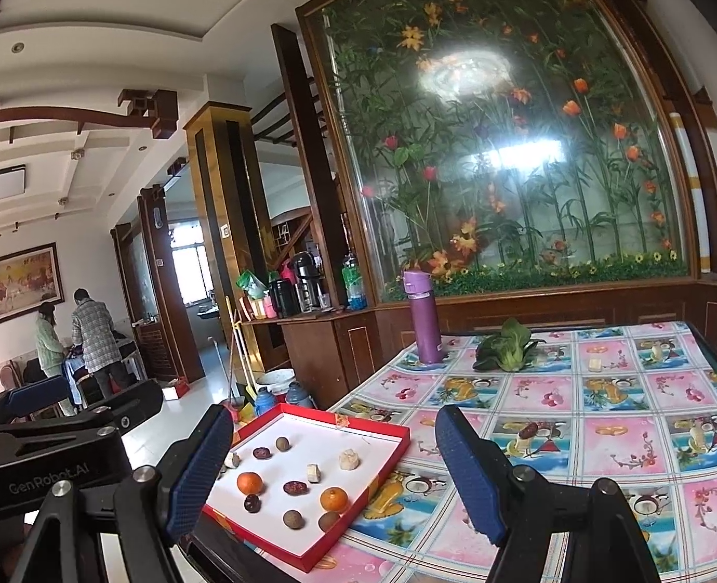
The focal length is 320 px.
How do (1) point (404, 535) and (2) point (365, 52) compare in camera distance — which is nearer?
(1) point (404, 535)

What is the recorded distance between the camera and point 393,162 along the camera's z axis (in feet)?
5.41

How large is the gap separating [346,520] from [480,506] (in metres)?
0.28

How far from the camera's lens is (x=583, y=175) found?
117.5 cm

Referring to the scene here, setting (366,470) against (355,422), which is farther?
(355,422)

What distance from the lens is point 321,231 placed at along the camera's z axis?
6.173ft

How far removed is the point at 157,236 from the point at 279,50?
2653mm

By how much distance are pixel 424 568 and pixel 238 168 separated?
2.65 m

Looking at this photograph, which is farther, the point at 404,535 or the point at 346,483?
the point at 346,483

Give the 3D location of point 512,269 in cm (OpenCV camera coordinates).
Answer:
(76.5, -12.1, 146.6)

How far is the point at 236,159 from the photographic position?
7.553 feet

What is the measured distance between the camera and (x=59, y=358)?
2.32 metres

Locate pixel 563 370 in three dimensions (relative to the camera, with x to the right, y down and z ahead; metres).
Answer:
(0.419, 0.146, 0.538)

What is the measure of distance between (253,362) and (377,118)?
1.91m

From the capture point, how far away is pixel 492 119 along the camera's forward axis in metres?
1.33

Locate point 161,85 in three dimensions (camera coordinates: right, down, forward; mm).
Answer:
(-1486, -1689, 1785)

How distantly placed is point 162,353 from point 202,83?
3.22m

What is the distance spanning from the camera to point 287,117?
345.5 centimetres

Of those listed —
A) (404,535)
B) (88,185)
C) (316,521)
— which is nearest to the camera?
(404,535)

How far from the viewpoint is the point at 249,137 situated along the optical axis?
7.897ft

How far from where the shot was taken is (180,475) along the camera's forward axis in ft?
0.22

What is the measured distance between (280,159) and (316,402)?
394.2cm

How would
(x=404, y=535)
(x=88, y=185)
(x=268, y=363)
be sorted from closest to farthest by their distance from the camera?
(x=404, y=535)
(x=268, y=363)
(x=88, y=185)
